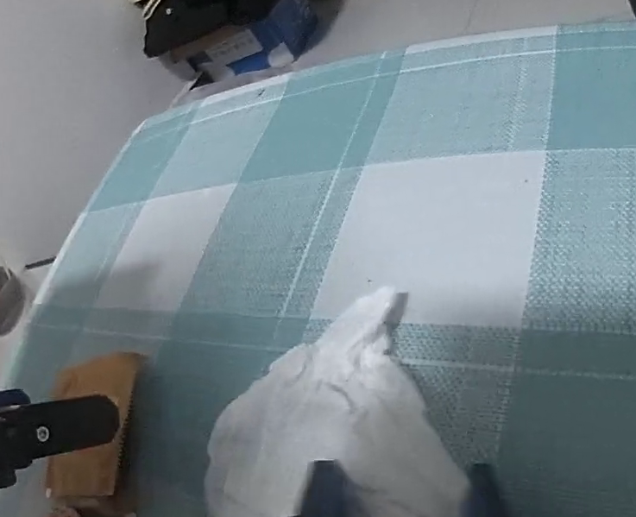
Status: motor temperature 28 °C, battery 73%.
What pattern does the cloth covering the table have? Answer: Checked (plaid)
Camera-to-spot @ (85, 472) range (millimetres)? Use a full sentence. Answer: Along the camera's viewing axis, the spot @ (85, 472) is 190 mm out.
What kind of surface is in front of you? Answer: It is a table covered with a cloth in teal and white.
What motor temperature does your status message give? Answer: 28 °C
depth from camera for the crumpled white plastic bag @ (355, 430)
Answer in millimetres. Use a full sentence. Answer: The crumpled white plastic bag @ (355, 430) sits 140 mm from the camera.
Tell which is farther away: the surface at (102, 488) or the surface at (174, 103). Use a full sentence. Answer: Between the surface at (102, 488) and the surface at (174, 103), the more distant from the lens is the surface at (174, 103).
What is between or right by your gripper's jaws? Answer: A crumpled white item that looks like a thin bag or cloth is at the jaws.
